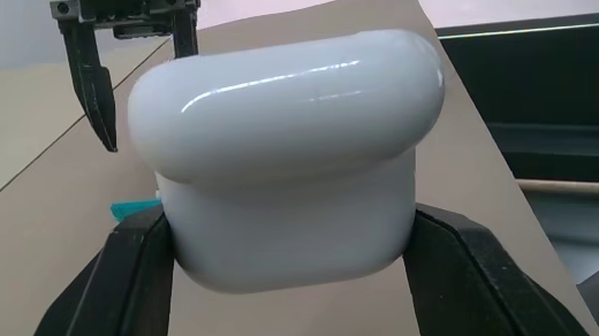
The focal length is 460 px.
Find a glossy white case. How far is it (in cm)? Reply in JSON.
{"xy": [279, 149], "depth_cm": 7.0}
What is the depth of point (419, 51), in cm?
7.0
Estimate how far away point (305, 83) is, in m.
0.069
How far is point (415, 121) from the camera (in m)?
0.070
